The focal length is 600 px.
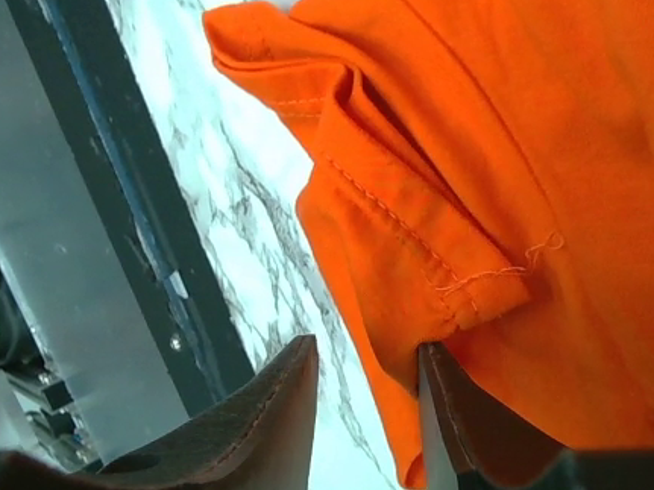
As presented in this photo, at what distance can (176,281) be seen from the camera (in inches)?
13.92

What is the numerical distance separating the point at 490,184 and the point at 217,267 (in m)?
0.19

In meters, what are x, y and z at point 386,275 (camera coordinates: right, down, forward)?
(0.015, 0.008, 0.150)

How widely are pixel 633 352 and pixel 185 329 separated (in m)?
0.28

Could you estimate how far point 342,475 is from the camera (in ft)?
0.92

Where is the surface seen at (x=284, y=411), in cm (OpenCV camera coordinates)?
(-0.7, 2.8, 10.2)

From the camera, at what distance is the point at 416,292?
14.8 cm

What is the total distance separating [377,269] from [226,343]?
0.642 feet

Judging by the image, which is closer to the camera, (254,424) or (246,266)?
(254,424)

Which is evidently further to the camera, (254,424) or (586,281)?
(586,281)

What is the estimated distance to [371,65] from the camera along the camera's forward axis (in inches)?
6.10

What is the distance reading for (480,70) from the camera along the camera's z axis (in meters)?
0.14

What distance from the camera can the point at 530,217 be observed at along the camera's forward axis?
0.448 ft

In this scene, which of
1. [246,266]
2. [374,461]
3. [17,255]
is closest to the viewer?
[374,461]

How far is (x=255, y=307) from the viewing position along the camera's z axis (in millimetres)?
285

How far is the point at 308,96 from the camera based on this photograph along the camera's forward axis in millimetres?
176

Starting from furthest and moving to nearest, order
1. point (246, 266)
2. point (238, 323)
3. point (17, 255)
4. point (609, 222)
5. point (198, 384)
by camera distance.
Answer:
point (17, 255)
point (198, 384)
point (238, 323)
point (246, 266)
point (609, 222)

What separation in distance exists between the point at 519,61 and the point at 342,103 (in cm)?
4.8

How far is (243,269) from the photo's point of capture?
0.28m

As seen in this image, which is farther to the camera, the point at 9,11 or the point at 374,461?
the point at 9,11

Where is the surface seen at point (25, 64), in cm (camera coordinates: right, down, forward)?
(-19.1, -11.5, 40.4)

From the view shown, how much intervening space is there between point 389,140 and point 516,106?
34 millimetres

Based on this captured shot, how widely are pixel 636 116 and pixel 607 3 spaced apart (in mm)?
21
